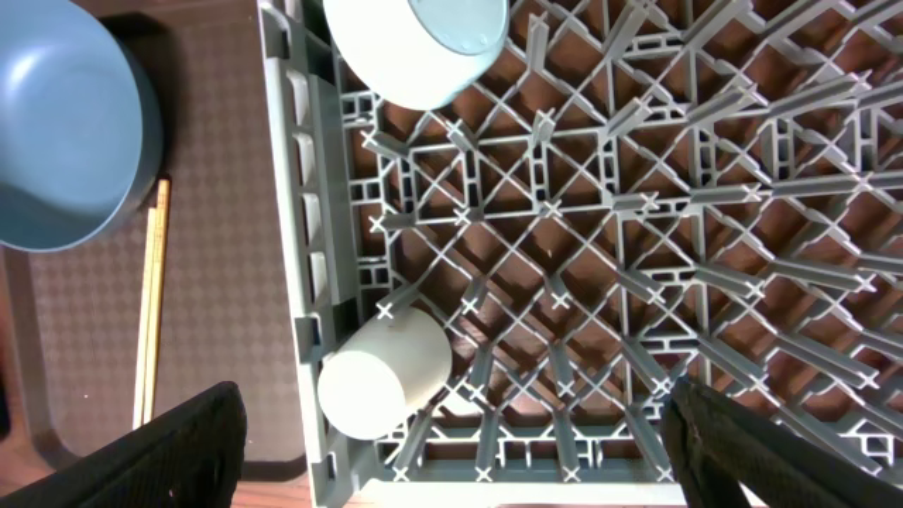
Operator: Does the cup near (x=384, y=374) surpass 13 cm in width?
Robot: no
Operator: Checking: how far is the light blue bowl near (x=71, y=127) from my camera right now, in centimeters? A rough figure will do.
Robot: Depth: 41 cm.
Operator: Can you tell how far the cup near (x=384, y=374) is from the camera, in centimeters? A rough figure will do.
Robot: 28 cm.
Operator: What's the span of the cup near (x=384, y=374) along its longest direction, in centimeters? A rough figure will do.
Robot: 10 cm, roughly.
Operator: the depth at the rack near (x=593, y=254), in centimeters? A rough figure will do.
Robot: Roughly 34 cm.
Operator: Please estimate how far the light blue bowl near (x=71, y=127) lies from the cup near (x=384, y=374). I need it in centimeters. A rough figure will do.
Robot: I get 37 cm.
